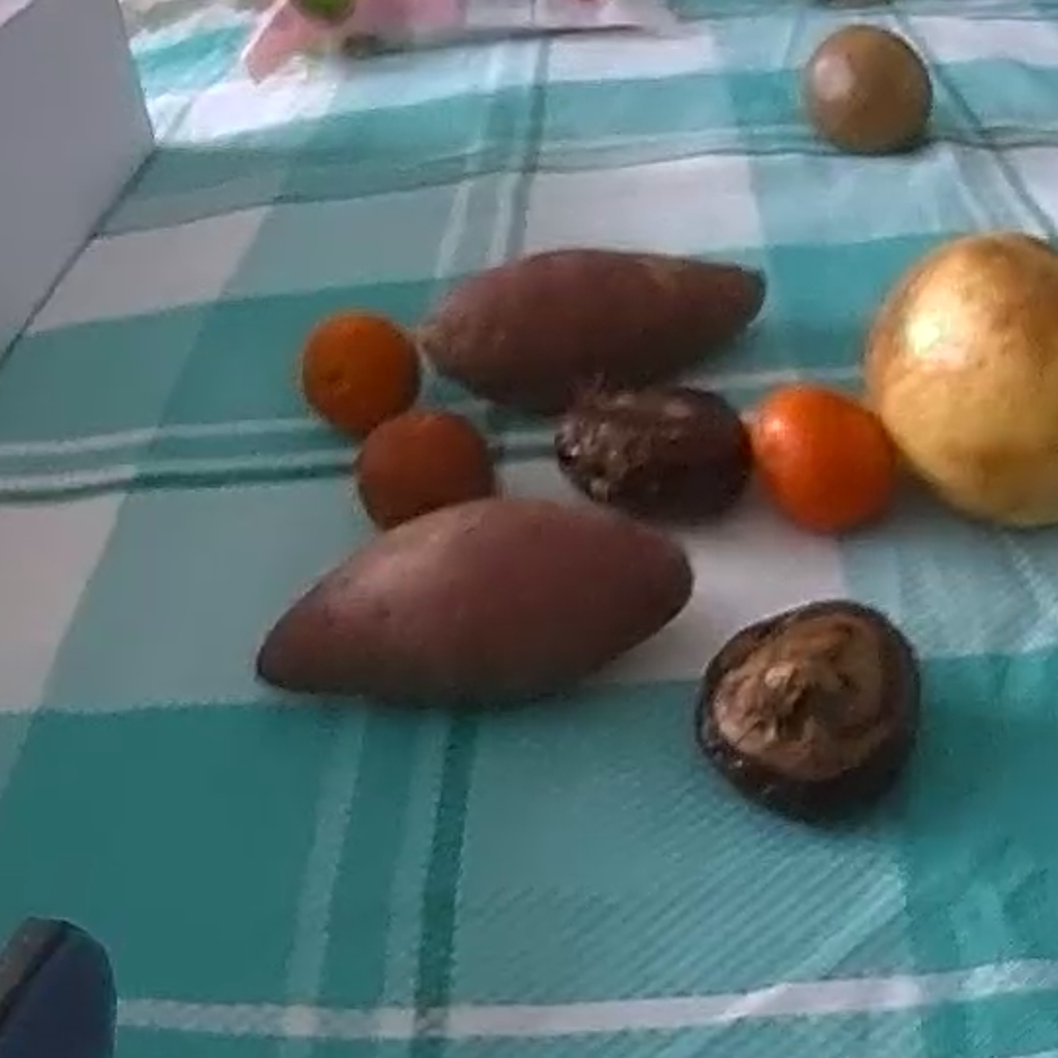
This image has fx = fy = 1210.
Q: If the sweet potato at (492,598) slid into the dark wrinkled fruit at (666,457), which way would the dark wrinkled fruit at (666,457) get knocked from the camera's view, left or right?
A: right
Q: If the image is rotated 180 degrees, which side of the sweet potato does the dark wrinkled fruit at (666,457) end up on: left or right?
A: left
